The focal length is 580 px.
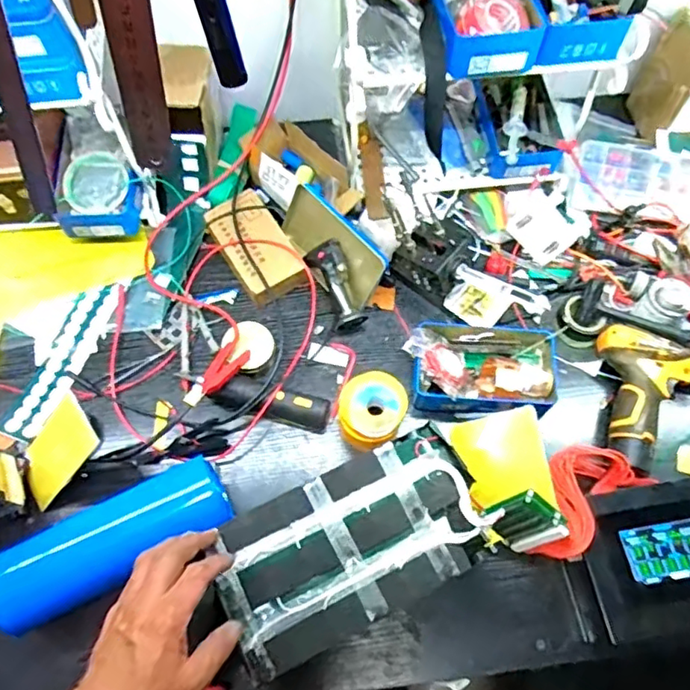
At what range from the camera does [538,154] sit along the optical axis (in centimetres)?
82.8

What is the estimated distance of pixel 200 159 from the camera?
80.2 cm

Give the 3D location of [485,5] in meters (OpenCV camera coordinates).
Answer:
(0.151, -0.366, 0.628)

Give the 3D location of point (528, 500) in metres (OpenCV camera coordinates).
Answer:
(0.174, 0.148, 0.553)

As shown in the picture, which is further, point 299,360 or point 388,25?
point 299,360

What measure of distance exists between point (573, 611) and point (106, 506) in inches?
20.54

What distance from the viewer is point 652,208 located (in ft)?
2.731

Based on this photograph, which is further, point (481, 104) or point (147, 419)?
point (481, 104)

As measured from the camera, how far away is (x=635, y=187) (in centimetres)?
85.2

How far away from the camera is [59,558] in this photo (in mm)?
596

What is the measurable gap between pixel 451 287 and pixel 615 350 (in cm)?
22.1

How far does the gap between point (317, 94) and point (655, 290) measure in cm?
53.6

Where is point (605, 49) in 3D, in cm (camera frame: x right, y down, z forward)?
(29.2, -33.1, 65.3)

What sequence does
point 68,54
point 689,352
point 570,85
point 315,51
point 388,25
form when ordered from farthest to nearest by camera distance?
point 570,85, point 315,51, point 689,352, point 388,25, point 68,54

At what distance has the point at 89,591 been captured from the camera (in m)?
0.612

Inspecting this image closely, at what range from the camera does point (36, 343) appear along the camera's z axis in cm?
77.3

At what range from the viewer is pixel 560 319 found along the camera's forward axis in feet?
2.574

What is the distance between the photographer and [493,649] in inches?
25.18

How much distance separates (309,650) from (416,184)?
617 millimetres

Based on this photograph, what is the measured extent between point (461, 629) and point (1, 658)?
49.4 cm

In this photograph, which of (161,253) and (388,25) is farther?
(161,253)

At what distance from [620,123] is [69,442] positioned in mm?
913

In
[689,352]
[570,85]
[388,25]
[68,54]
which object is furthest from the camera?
[570,85]
